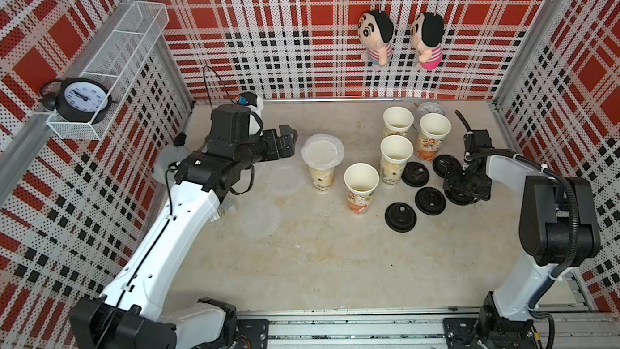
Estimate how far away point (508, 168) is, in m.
0.641
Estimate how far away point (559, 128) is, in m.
0.956
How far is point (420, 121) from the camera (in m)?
0.949
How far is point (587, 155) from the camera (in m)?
0.855
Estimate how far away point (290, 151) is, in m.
0.681
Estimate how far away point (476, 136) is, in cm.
81.8
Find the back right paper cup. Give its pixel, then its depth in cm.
(434, 127), 97.8 cm
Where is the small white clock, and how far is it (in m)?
(426, 108), 1.155 m
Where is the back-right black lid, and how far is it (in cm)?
(444, 166), 102.9 cm
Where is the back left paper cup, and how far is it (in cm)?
(397, 119), 99.0 cm
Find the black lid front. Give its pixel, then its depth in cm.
(401, 217), 92.4 cm
